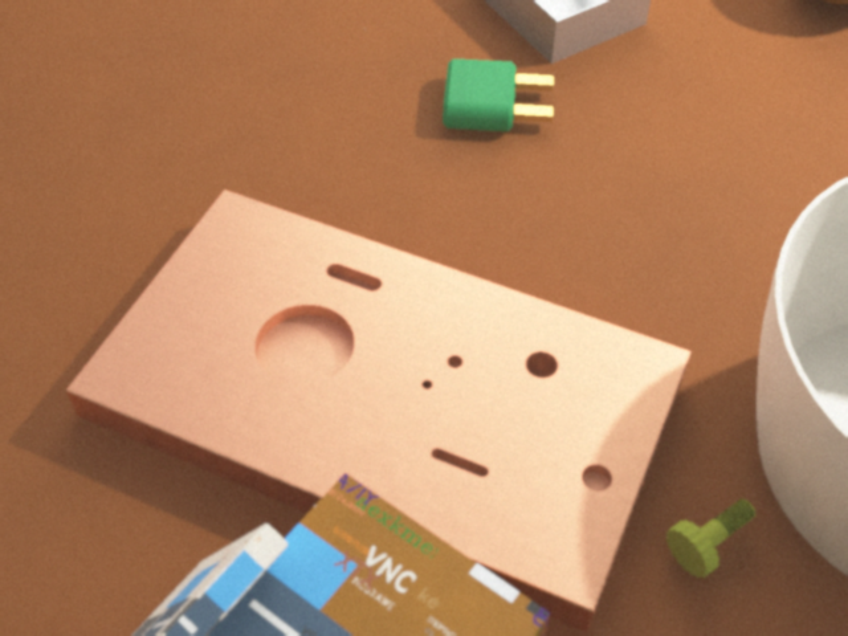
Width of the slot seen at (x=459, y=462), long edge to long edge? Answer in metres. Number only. 0.005
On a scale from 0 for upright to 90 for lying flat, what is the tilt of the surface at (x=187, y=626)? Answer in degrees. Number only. 62
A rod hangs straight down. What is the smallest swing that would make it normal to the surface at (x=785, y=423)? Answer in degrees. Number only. 82
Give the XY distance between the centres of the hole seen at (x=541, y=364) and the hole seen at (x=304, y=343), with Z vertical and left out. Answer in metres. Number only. 0.090
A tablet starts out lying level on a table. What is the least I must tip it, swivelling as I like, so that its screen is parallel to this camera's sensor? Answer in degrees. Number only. 38
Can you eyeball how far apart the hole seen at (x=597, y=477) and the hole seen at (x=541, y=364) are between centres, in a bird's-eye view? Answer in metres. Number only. 0.051
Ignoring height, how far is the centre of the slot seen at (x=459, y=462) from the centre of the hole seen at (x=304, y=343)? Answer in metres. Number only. 0.078
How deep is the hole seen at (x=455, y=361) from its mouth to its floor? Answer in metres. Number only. 0.005
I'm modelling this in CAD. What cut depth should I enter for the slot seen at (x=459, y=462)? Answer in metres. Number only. 0.006
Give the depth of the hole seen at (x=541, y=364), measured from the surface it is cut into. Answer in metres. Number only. 0.012
